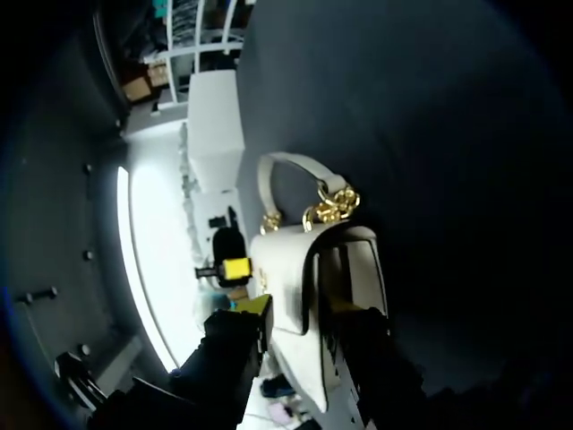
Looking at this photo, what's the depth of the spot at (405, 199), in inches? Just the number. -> 3.3
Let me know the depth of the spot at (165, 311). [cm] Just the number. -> 214.7
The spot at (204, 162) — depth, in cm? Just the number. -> 42.8
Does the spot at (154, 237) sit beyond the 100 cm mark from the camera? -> Yes.
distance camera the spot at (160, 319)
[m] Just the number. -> 2.096
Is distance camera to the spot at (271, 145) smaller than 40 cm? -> Yes.
